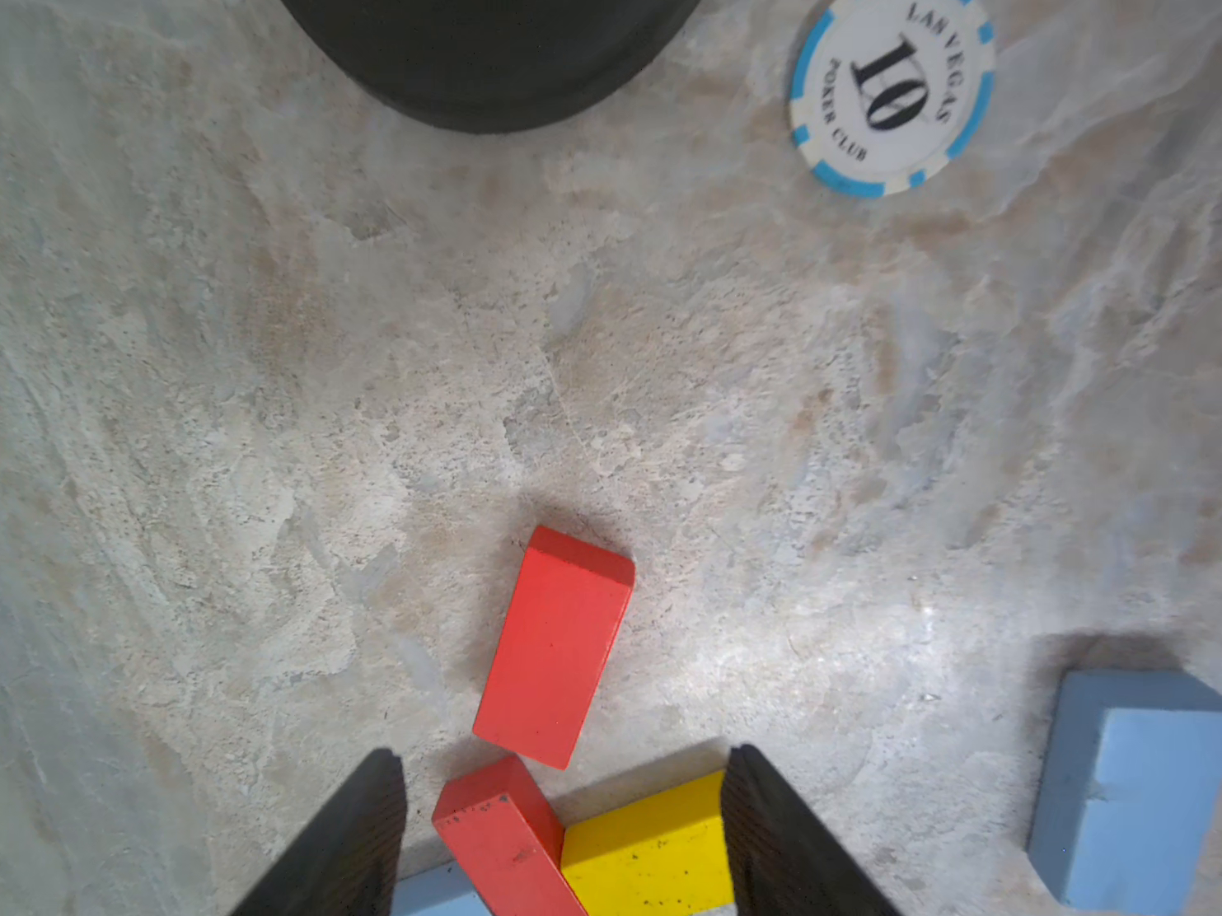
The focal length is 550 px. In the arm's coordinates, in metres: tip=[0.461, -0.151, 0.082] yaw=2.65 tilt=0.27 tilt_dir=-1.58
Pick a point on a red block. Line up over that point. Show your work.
Red block: at (575, 580)
Where the gripper would land: (590, 616)
Error right in the image ≈ -0.003 m
Error up in the image ≈ 0.008 m
Image right, in the arm's axes = (cos(yaw), sin(yaw)) = (cos(2.65), sin(2.65)) = (-0.882, 0.472)
Image up, in the arm's axes = (-sin(yaw), cos(yaw)) = (-0.472, -0.882)
Move = error right × image right + error up × image up = -0.003 × (-0.882, 0.472) + 0.008 × (-0.472, -0.882) = (-0.001, -0.008) m
Goal = tip + move = (0.461, -0.151) + (-0.001, -0.008) = (0.460, -0.159) m
Distance to move = √((-0.001)² + (-0.008)²) = 0.008 m
Lined up before moving (within 0.02 m)? 0.008 < 0.02, so yes
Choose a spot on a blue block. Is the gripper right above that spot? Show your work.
Blue block: at (1146, 727)
Where the gripper would land: (590, 616)
Error right in the image ≈ 0.133 m
Error up in the image ≈ -0.020 m
Image right, in the arm's axes = (cos(yaw), sin(yaw)) = (cos(2.65), sin(2.65)) = (-0.882, 0.472)
Image up, in the arm's axes = (-sin(yaw), cos(yaw)) = (-0.472, -0.882)
Move = error right × image right + error up × image up = 0.133 × (-0.882, 0.472) + (-0.020) × (-0.472, -0.882) = (-0.108, 0.080) m
Goal = tip + move = (0.461, -0.151) + (-0.108, 0.080) = (0.353, -0.071) m
Distance to move = √((-0.108)² + 0.080²) = 0.134 m
Lined up (within 0.02 m)? 0.134 ≥ 0.02, so no
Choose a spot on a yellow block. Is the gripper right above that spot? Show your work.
Yellow block: at (647, 854)
Where the gripper would land: (590, 616)
Error right in the image ≈ 0.017 m
Error up in the image ≈ -0.072 m
Image right, in the arm's axes = (cos(yaw), sin(yaw)) = (cos(2.65), sin(2.65)) = (-0.882, 0.472)
Image up, in the arm's axes = (-sin(yaw), cos(yaw)) = (-0.472, -0.882)
Move = error right × image right + error up × image up = 0.017 × (-0.882, 0.472) + (-0.072) × (-0.472, -0.882) = (0.019, 0.072) m
Goal = tip + move = (0.461, -0.151) + (0.019, 0.072) = (0.480, -0.079) m
Distance to move = √(0.019² + 0.072²) = 0.074 m
Lined up (within 0.02 m)? 0.074 ≥ 0.02, so no
